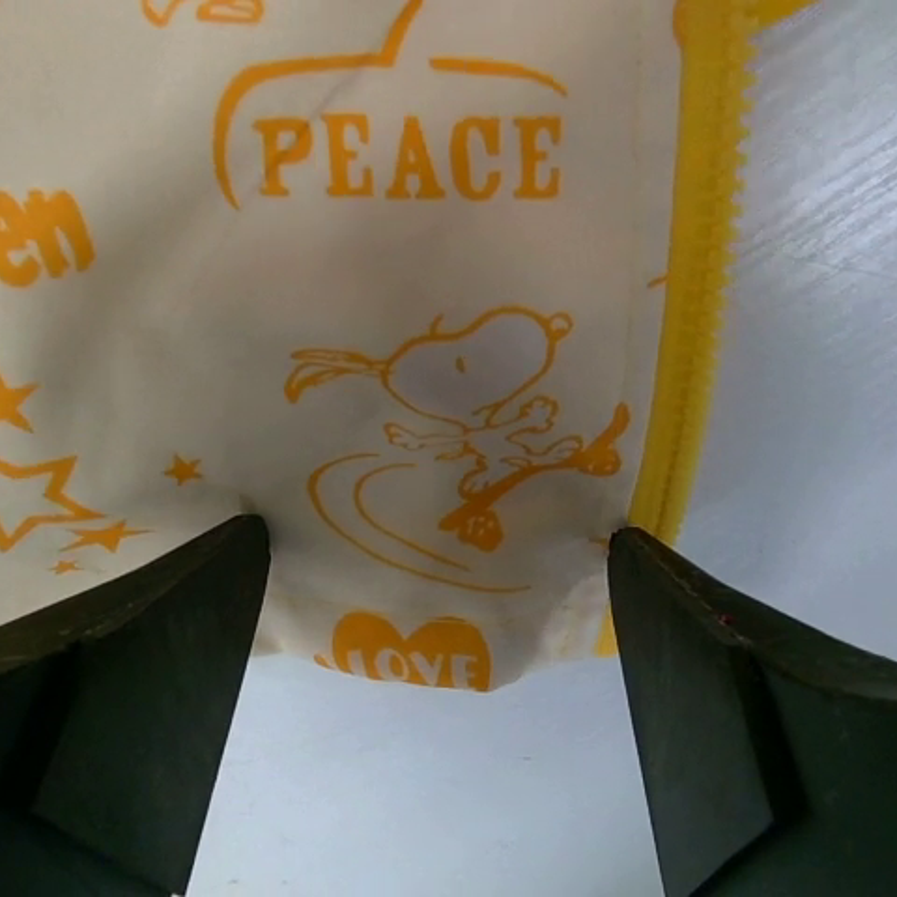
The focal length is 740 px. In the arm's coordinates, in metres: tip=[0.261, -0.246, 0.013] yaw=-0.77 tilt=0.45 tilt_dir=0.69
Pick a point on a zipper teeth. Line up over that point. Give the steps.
Zipper teeth: pixel (718, 51)
Going straight down, the gripper lands at: (433, 537)
Error right in the image ≈ 0.044 m
Error up in the image ≈ 0.087 m
Image right, in the arm's axes = (cos(yaw), sin(yaw)) = (cos(-0.77), sin(-0.77)) = (0.718, -0.696)
Image up, in the arm's axes = (-sin(yaw), cos(yaw)) = (0.696, 0.718)
Move = error right × image right + error up × image up = 0.044 × (0.718, -0.696) + 0.087 × (0.696, 0.718) = (0.092, 0.032) m
Target = tip + move = (0.261, -0.246) + (0.092, 0.032) = (0.353, -0.214) m
Length of the move = √(0.092² + 0.032²) = 0.097 m
Lined up already (within 0.02 m)? 0.097 ≥ 0.02, so no
